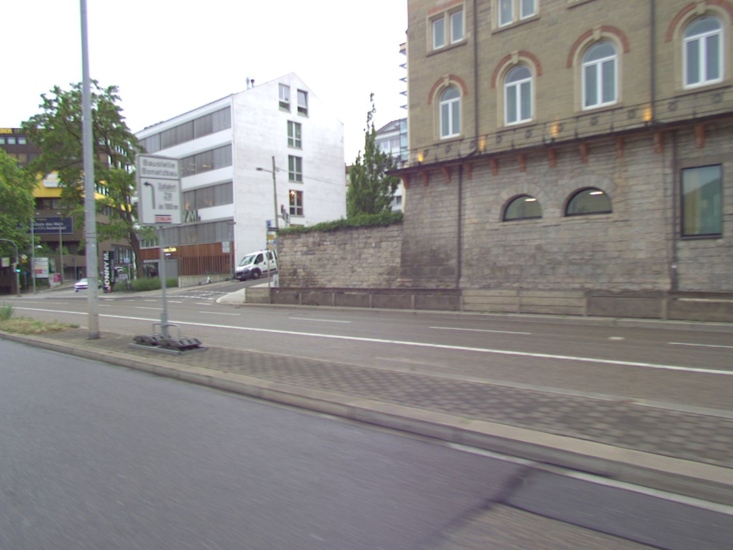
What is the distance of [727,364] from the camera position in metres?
7.82

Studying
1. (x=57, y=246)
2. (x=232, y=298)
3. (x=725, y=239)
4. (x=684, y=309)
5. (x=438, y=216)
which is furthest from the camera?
(x=57, y=246)

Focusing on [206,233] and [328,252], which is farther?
[206,233]

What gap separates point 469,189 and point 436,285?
5.47 meters

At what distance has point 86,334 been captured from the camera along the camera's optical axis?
38.2 ft

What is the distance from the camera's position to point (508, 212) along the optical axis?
70.8 ft

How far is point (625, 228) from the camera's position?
18241 mm

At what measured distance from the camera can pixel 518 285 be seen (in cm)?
1699

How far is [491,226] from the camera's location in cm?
2163

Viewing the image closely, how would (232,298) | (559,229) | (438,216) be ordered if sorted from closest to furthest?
(559,229)
(438,216)
(232,298)

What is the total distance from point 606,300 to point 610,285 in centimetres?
373

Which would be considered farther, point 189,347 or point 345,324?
point 345,324

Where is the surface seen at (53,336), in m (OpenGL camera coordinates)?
(-6.96, -1.33, -11.61)

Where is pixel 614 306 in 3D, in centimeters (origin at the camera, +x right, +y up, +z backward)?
(716, -88, -1510)

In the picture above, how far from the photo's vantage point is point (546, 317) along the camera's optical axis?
15829 mm

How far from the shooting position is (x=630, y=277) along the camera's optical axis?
59.2 feet

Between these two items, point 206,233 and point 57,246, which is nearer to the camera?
point 206,233

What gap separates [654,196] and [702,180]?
1418mm

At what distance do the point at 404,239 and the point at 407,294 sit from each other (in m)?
5.28

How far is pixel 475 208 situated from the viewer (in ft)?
72.7

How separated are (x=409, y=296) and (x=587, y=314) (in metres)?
6.64

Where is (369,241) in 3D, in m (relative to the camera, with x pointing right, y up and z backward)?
(0.15, 1.68, -26.53)

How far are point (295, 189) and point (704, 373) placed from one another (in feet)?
154
